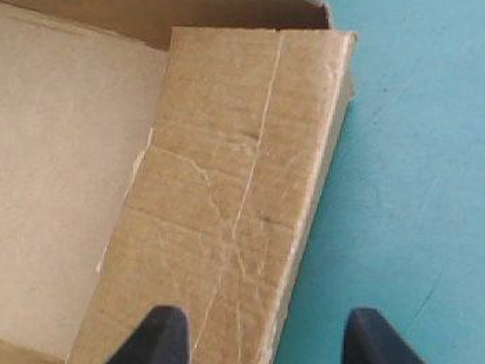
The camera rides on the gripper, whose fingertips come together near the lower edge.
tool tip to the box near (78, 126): 26.6cm.
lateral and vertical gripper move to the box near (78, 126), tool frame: 9.6cm left; 3.0cm down.
